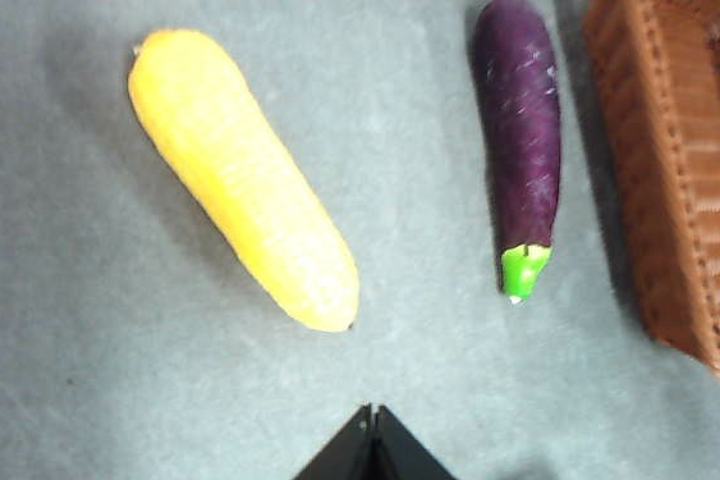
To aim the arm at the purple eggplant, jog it 7.8 cm right and 5.2 cm up.
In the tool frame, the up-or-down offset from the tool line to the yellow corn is 3.9 cm up.
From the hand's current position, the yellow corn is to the left.
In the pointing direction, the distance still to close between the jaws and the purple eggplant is 21.4 cm.
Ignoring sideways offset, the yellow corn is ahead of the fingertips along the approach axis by 11.6 cm.
